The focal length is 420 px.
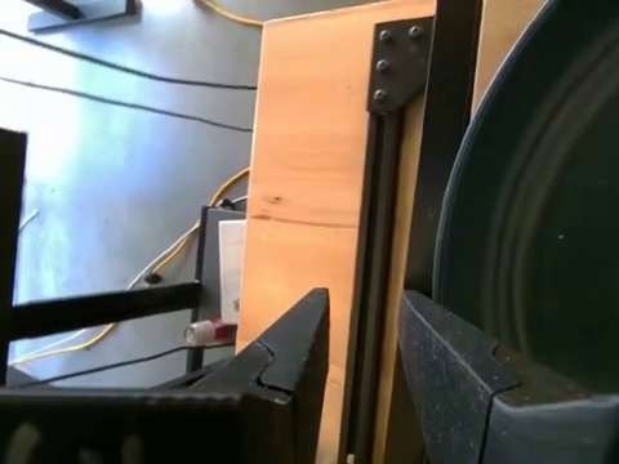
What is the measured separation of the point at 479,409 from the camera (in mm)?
62

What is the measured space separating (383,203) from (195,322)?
3.477ft

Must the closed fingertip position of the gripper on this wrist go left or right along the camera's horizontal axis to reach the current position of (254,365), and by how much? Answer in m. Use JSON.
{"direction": "left", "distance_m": 0.025}

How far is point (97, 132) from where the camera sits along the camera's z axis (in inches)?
76.09

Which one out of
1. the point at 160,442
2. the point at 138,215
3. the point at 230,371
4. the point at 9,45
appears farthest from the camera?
the point at 9,45

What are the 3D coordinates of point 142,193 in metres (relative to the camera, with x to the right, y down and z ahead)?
(-0.689, -0.157, 1.767)

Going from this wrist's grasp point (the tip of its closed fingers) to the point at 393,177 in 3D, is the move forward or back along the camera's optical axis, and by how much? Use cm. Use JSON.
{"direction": "forward", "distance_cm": 18.3}

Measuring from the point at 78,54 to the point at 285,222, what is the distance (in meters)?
2.139

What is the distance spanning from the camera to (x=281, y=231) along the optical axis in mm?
346

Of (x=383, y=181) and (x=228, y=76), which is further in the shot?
(x=228, y=76)

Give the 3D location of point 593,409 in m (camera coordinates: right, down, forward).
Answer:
(0.029, 0.018, 0.040)

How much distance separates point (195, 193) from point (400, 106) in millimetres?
1418

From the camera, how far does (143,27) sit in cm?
178.9

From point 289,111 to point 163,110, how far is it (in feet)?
5.033

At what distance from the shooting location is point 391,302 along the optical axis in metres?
0.296

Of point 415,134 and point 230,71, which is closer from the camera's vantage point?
point 415,134

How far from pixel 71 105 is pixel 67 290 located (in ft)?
2.886

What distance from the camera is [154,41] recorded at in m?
1.755

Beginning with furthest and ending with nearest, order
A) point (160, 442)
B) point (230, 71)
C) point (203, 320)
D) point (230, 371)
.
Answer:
point (230, 71), point (203, 320), point (230, 371), point (160, 442)

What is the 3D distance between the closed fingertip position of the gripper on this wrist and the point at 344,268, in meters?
0.208

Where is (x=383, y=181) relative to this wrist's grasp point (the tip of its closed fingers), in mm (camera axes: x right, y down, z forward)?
(36, -56, 183)

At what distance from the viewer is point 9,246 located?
377 millimetres

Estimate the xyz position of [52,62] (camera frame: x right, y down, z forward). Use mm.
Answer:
(-1268, -837, 2123)

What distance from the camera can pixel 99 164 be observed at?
75.49 inches

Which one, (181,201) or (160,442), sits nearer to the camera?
(160,442)

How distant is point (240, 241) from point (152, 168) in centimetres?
70.9

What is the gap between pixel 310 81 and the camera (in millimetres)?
334
